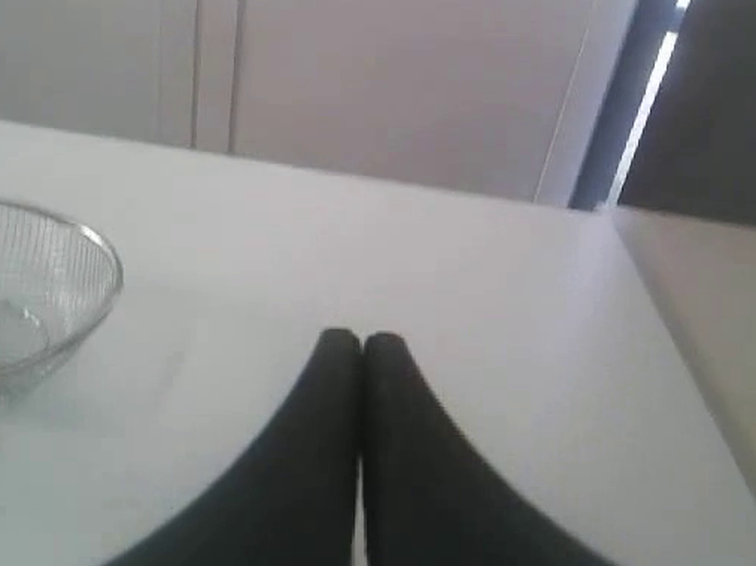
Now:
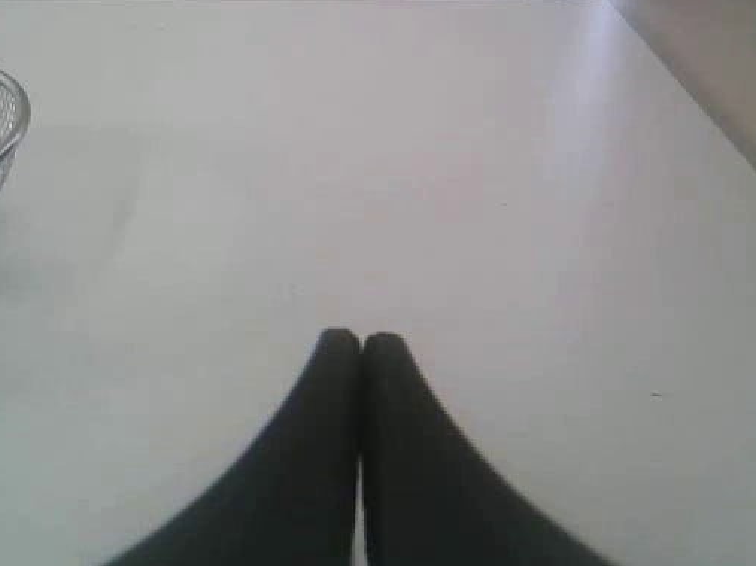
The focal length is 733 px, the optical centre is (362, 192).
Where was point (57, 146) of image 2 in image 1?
[130, 294]
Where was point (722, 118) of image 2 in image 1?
[688, 357]
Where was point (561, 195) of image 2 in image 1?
[541, 412]
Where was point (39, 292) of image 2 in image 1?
[106, 435]
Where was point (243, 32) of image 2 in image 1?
[294, 202]
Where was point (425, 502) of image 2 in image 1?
on the gripper
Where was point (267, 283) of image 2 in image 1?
hidden
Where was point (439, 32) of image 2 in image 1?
[459, 228]
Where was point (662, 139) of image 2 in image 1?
[634, 370]
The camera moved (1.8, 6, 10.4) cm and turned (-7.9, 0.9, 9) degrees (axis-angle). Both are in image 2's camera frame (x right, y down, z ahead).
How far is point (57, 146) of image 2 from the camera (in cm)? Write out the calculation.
Same point in image 1: (130, 294)
Lens distortion: small
Corrected for the turn = (130, 294) rotated by (7.9, -0.9, -9) degrees = (131, 228)
Shift in y = 228 - 146 = 82 px
Pixels from centre = 228 - 192 = 36 px
Depth = (focal length * move down - pixels from centre * move ahead) / shift = (733 * 6 - 36 * 10.4) / 82 = (4398 - 374.4) / 82 = 4023.6 / 82 = 49.1 cm
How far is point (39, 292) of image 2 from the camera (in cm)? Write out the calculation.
Same point in image 1: (106, 435)
Lens distortion: small
Corrected for the turn = (106, 435) rotated by (7.9, -0.9, -9) degrees = (135, 365)
Shift in x = 135 - 39 = 96 px
Pixels from centre = 135 - 362 = -227 px
Depth = (focal length * move right - pixels from centre * move ahead) / shift = (733 * 1.8 - (-227) * 10.4) / 96 = (1319.4 - (-2360.8)) / 96 = 3680.2 / 96 = 38.3 cm
